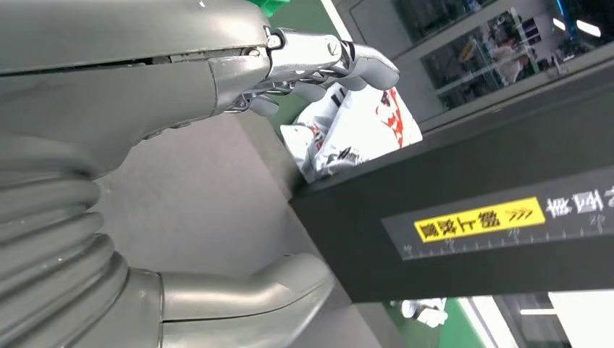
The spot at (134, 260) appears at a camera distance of 8.0in.
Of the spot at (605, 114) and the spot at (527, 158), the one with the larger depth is the spot at (527, 158).
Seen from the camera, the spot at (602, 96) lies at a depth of 6.9in.
